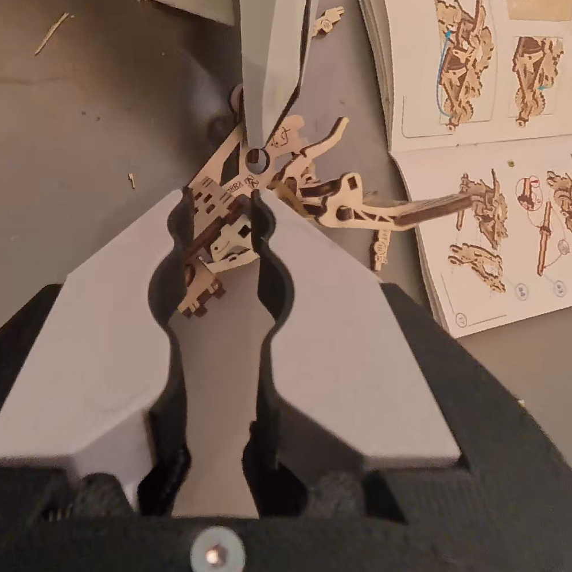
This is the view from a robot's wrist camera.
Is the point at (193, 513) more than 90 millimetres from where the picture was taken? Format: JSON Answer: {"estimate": true}
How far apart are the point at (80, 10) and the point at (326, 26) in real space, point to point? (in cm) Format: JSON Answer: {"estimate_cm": 11}
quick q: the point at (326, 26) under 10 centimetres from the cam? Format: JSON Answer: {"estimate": false}
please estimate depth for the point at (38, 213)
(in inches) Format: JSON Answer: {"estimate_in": 6}
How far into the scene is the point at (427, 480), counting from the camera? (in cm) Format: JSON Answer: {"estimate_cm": 7}
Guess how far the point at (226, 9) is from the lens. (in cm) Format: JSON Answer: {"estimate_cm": 14}
